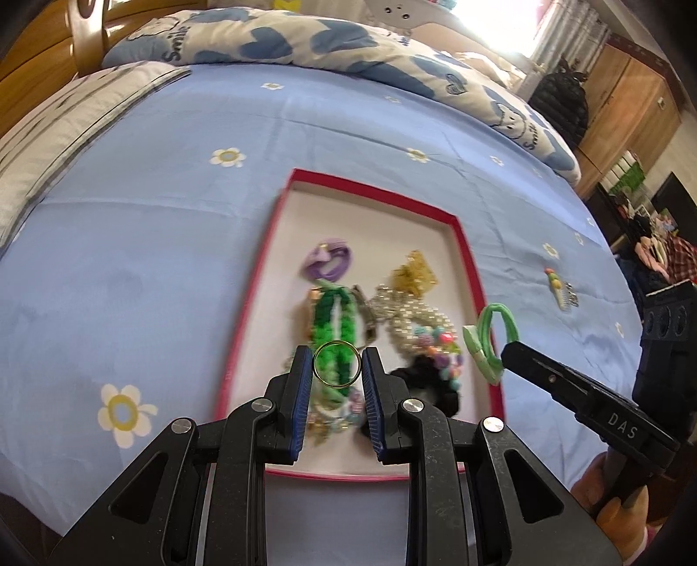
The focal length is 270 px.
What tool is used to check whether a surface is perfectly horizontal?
A spirit level

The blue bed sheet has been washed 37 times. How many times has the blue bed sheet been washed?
37 times

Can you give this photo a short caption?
Gripper over a tray of hair accessories and trinkets

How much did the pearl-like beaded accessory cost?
I can't tell its price from the photo.

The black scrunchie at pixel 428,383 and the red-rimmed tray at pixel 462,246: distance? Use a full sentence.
The straight-line distance between the black scrunchie at pixel 428,383 and the red-rimmed tray at pixel 462,246 is 17.8 cm.

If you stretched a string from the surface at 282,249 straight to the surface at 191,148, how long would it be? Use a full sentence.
The surface at 282,249 and the surface at 191,148 sit about 21.9 cm from each other.

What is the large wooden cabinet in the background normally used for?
Storing clothes

